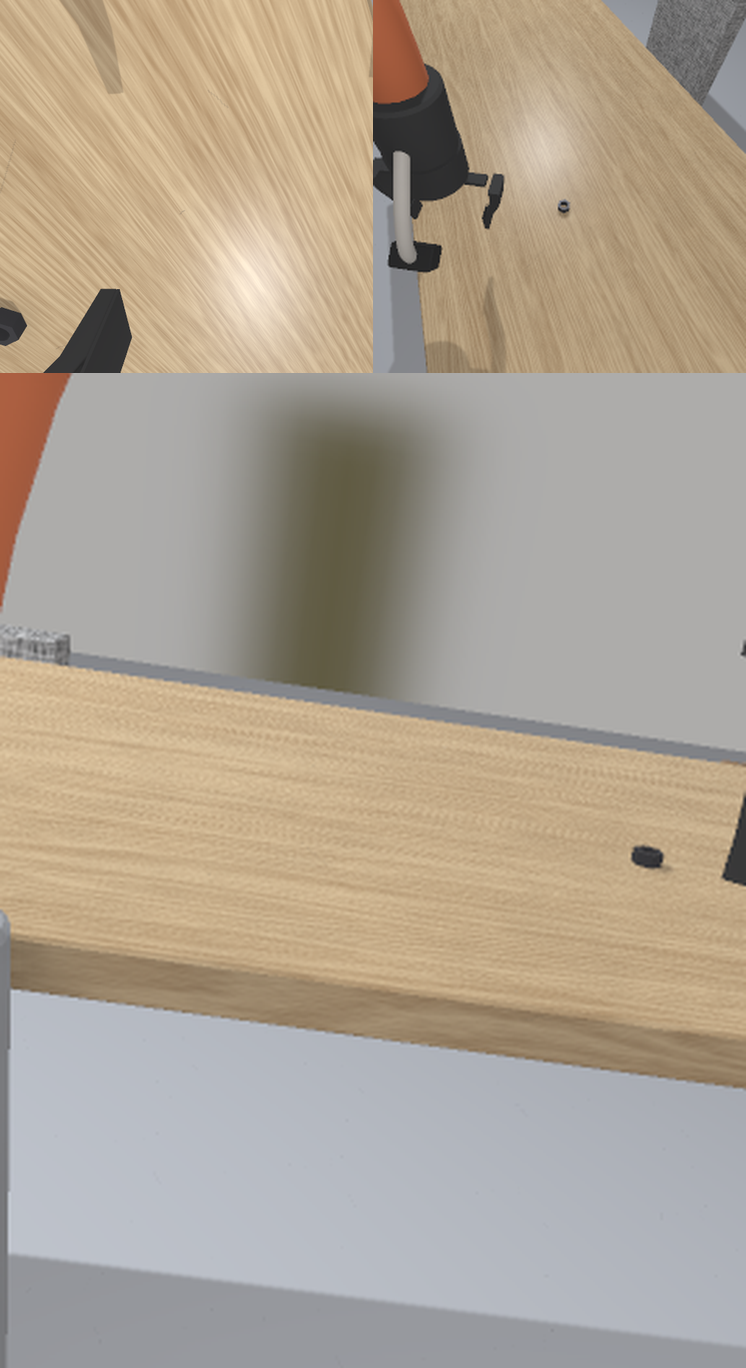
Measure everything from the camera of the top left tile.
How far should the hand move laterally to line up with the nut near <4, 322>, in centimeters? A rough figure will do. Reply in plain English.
The left/right gap between the gripper fingers and the nut near <4, 322> measures 14 cm left.
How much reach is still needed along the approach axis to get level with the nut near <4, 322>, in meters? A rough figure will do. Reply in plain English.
Only counting the approach direction, the nut near <4, 322> is forward of the fingertip plane by 0.05 m.
